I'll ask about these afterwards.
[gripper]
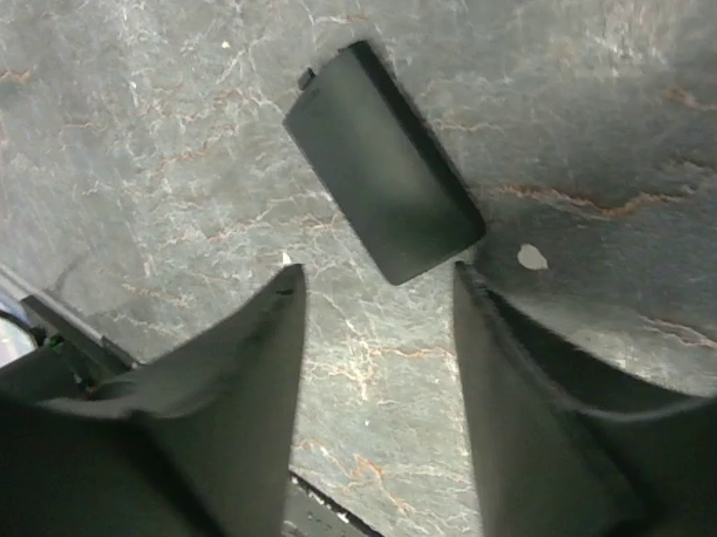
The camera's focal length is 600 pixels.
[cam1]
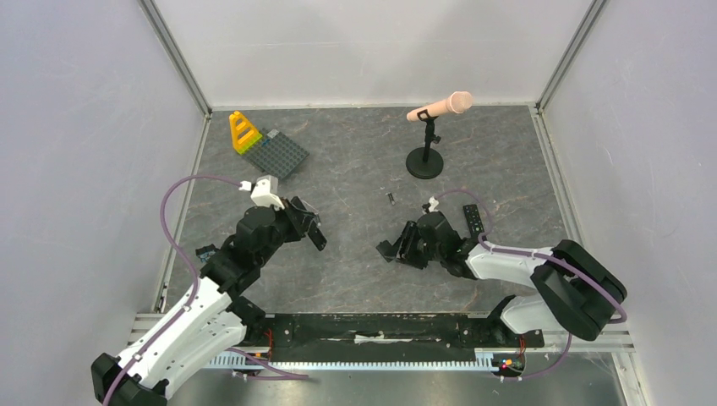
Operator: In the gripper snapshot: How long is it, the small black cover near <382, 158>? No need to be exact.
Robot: 6 centimetres
